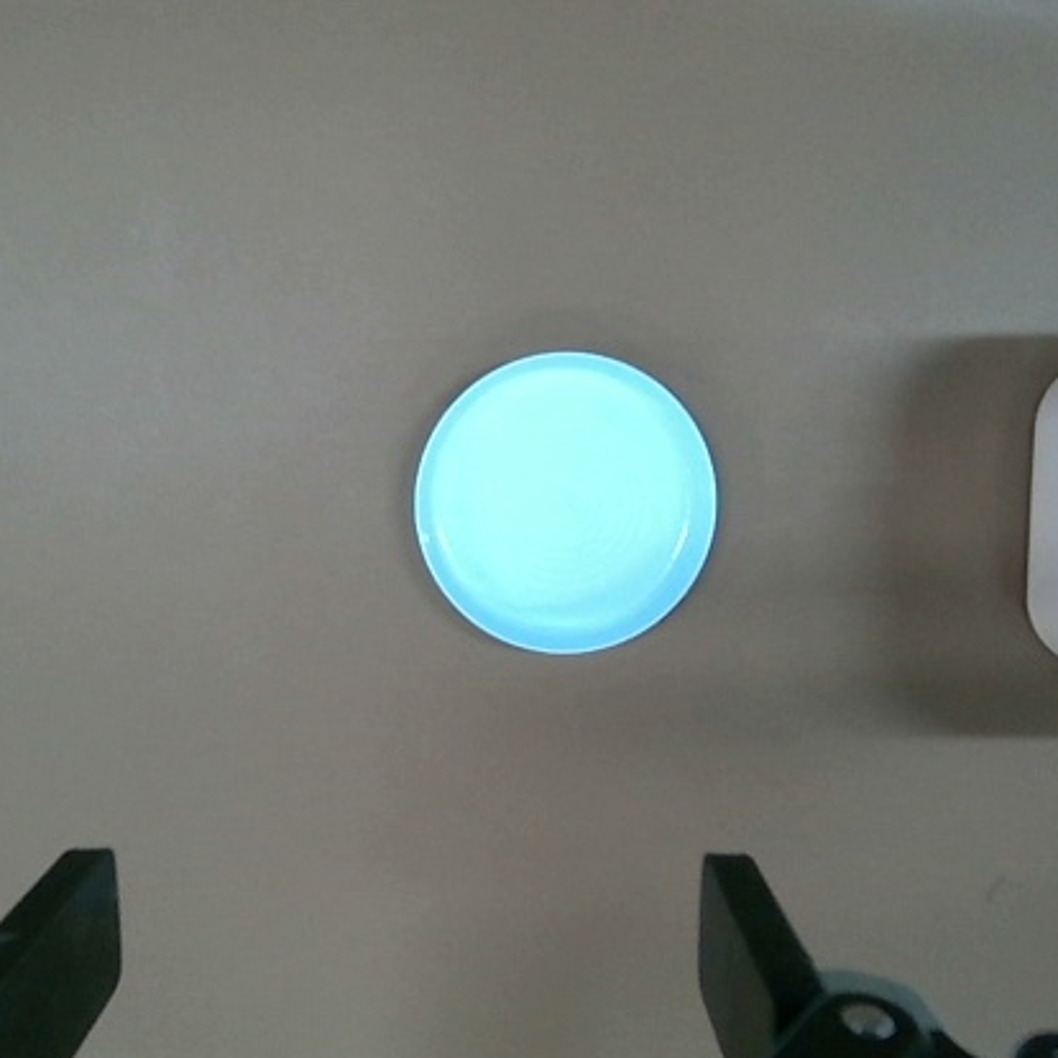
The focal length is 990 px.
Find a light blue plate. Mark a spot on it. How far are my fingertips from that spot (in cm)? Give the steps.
Where the fingertips would meet: at (408, 909), depth ≈ 16.4 cm
Light blue plate: at (568, 486), depth ≈ 62.3 cm
Forward = object depth - fingertip depth = 62.3 - 16.4 = 45.9 cm
Right of the fingertips ≈ 7.2 cm
Down from the fingertips ≈ -9.2 cm
Distance = √(forward² + right² + down²) = √(45.9² + 7.2² + (-9.2)²) = 47.4 cm
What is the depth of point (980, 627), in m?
0.639
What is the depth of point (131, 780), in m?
0.642
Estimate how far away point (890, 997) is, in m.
0.106
